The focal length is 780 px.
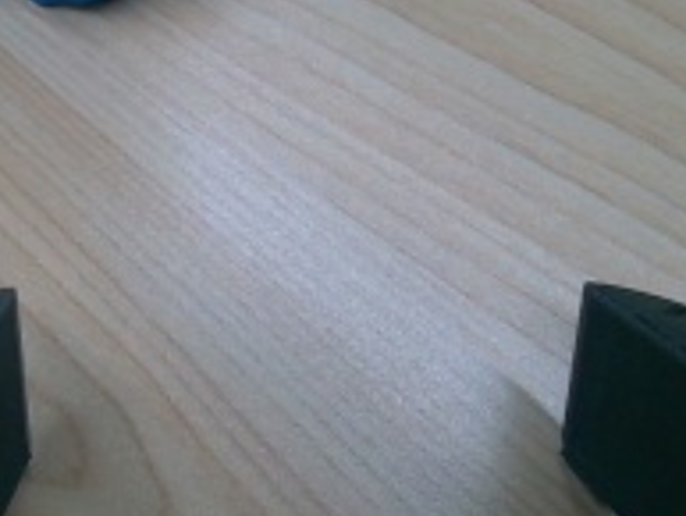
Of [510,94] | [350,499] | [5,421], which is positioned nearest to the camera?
[5,421]

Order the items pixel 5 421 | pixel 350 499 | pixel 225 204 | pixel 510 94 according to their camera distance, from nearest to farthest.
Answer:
pixel 5 421 < pixel 350 499 < pixel 225 204 < pixel 510 94

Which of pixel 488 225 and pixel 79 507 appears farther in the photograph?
pixel 488 225

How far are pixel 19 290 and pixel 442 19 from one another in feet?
0.299

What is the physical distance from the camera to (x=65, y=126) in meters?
0.125

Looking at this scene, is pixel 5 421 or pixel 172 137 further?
pixel 172 137

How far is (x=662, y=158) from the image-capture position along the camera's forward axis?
0.450ft

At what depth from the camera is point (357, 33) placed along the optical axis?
0.144 m

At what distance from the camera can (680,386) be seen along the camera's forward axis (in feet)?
0.247

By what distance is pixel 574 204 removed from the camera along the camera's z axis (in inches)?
5.09

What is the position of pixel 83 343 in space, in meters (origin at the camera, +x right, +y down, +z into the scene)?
(-0.037, 0.012, 0.105)

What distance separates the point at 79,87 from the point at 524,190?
0.076 m

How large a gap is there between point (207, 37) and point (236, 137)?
0.079 ft

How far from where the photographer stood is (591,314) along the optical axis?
0.088m

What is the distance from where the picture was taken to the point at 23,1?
0.139m

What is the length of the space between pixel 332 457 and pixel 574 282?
0.046 metres

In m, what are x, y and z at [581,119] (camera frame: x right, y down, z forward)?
(0.040, -0.023, 0.139)

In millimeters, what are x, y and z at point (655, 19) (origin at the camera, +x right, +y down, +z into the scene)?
(57, -44, 155)

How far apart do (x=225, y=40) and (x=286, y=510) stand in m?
0.084

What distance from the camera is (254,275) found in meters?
0.114

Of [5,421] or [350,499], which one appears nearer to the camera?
[5,421]

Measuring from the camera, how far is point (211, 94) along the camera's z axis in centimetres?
13.2

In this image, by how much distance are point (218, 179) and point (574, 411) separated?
0.062 meters
